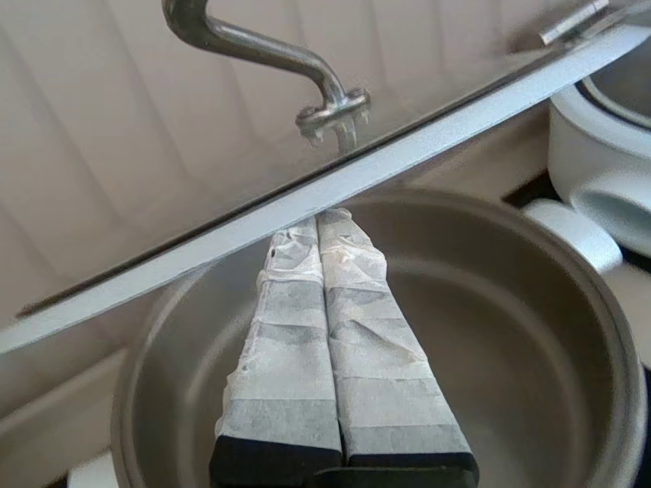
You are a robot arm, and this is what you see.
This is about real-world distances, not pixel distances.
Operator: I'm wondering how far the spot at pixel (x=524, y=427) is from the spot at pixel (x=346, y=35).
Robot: 384 millimetres
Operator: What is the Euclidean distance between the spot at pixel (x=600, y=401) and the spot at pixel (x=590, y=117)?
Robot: 247 millimetres
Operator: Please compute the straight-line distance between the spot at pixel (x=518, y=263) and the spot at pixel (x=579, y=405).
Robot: 107 millimetres
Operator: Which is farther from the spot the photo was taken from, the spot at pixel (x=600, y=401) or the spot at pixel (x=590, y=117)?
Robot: The spot at pixel (x=590, y=117)
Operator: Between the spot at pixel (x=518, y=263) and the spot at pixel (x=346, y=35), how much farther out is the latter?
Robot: 116 millimetres
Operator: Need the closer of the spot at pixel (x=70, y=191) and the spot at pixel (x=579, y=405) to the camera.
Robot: The spot at pixel (x=579, y=405)
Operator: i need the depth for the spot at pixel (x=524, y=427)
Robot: 357 millimetres
